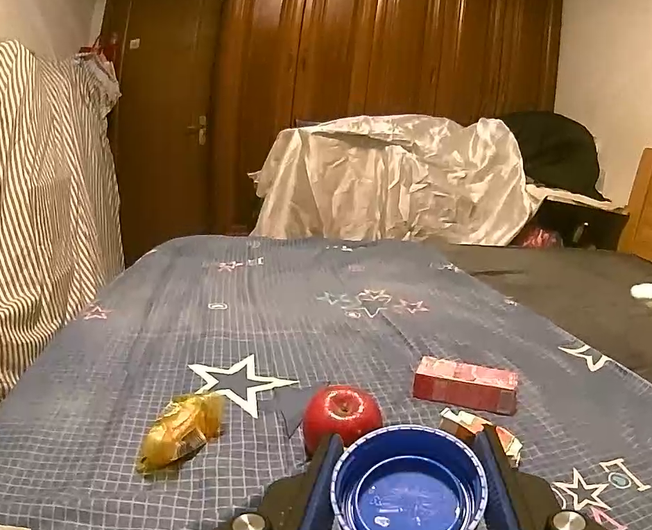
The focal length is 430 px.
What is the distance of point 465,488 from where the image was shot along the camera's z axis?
0.320ft

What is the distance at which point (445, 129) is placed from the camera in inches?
73.92

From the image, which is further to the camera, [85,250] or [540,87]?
[540,87]

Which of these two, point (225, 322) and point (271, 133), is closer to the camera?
point (225, 322)

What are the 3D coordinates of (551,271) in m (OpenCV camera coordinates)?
(0.673, 0.001, 1.167)

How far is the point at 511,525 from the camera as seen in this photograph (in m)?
0.07

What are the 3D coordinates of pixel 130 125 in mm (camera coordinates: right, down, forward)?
(-1232, -901, 2369)

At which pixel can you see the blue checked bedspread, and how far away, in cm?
(128, 369), 52.1 cm

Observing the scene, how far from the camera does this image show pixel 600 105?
5.912 ft

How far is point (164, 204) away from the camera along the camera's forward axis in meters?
2.51

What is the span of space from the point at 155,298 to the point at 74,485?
0.51m

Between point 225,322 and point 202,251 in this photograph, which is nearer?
point 225,322

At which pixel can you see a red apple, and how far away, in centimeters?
[342,410], 36.9 centimeters

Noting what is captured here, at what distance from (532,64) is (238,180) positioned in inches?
69.35

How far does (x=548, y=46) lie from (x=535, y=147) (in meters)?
0.92

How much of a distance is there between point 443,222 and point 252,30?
4.466 feet

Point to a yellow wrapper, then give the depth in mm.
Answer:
(181, 431), 355 mm

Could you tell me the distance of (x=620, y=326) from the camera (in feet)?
2.46

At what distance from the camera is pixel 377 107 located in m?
2.08

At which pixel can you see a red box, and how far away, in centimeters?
(466, 383), 46.4 centimeters

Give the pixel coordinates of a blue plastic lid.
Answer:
(410, 497)

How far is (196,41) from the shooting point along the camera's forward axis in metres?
2.31

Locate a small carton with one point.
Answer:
(479, 429)
